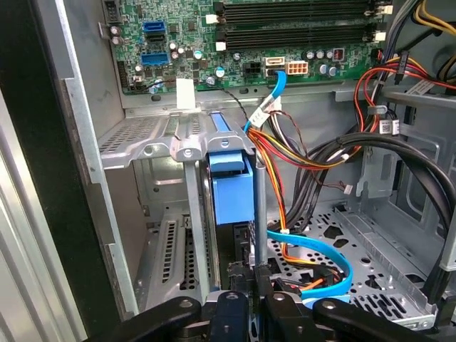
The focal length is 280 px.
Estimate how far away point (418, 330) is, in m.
0.192
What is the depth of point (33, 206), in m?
0.120
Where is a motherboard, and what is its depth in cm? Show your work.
Position in the image: (229, 44)
Edge pixels: (112, 47), (377, 47)
Span in pixels = 377 - 112 = 265 px
Real span ≈ 24.9 cm
Depth = focal length × real span / span in pixels = 280 × 24.9 / 265 = 26.3 cm
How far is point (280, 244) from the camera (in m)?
0.290
